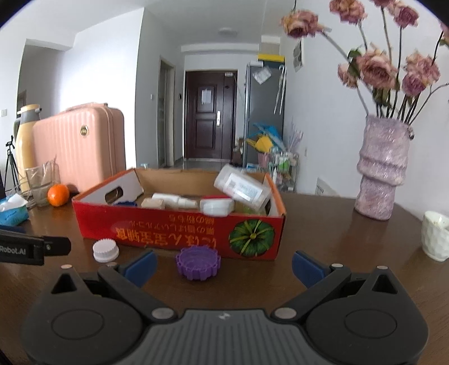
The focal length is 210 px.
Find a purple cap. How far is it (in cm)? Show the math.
Pixel: (198, 262)
Edges: (176, 263), (220, 263)
Span in pixels = 220 - 176 = 44 px
Physical span: about 5.3 cm
Distance from the camera = focal length * physical span / span in pixels = 210 * 5.3 / 44 = 25.3 cm
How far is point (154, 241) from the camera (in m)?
0.281
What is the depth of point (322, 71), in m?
1.175
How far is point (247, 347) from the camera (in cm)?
4.2
